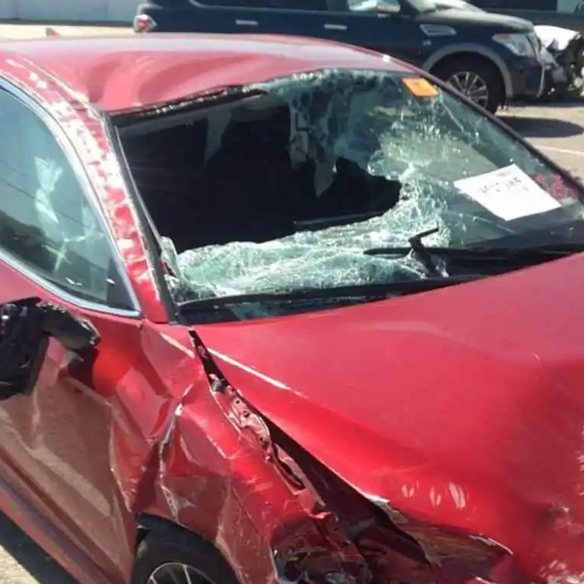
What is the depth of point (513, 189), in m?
3.56
